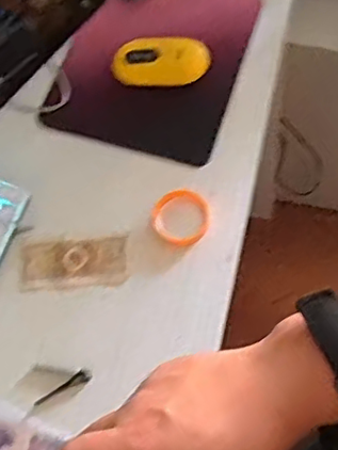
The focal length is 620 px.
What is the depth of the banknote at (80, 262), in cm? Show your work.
Edge pixels: (21, 267), (127, 259)
Physical size ≈ 10.5 cm
Size in pixels = √((127 - 21)² + (267 - 259)²) = 106 px
Depth = focal length · physical size / size in pixels = 620 · 10.5 / 106 = 61.4 cm
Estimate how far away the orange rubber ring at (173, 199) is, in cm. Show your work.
Edge pixels: (150, 217), (211, 217)
Physical size ≈ 6.2 cm
Size in pixels = 211 - 150 = 61 px
Depth = focal length · physical size / size in pixels = 620 · 6.2 / 61 = 63.0 cm
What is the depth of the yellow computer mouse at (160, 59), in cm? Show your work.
Edge pixels: (111, 62), (211, 62)
Physical size ≈ 11.0 cm
Size in pixels = 211 - 111 = 100 px
Depth = focal length · physical size / size in pixels = 620 · 11.0 / 100 = 68.2 cm
